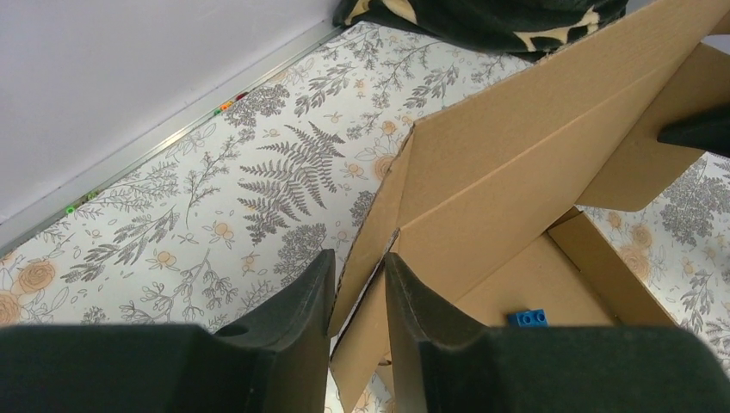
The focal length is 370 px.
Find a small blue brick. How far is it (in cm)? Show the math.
Location: (530, 316)
Opposite edges: (507, 317), (546, 317)
Apparent size = 546 - 507 = 39 px
Real size ≈ 3.9 cm
Depth = focal length · real size / apparent size = 370 · 3.9 / 39 = 37.0 cm
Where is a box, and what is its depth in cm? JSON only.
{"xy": [543, 145], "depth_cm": 19.1}
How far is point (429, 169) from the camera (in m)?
0.13
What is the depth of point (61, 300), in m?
0.32
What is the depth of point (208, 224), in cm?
37.0
